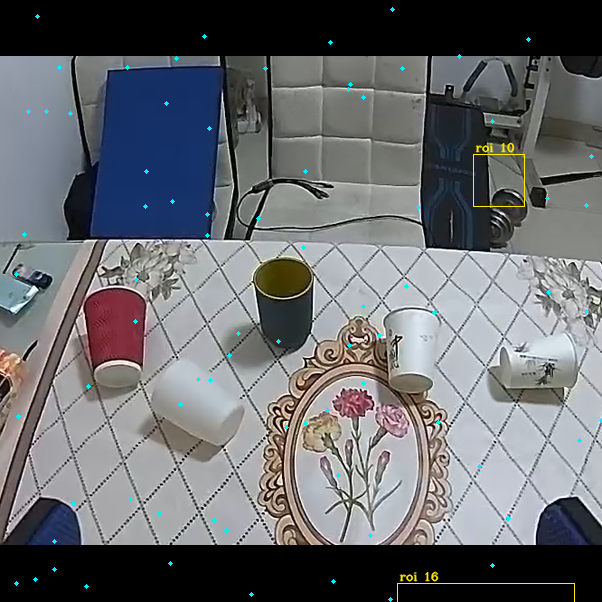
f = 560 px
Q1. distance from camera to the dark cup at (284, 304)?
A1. 65 cm

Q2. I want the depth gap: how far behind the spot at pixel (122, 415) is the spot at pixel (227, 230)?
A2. 72 cm

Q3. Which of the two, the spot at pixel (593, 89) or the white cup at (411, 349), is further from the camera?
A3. the spot at pixel (593, 89)

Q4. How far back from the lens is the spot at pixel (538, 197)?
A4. 207 cm

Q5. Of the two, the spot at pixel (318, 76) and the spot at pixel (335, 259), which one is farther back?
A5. the spot at pixel (318, 76)

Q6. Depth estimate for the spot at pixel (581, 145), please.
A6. 242 cm

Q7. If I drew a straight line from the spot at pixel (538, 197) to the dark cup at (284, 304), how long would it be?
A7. 177 cm

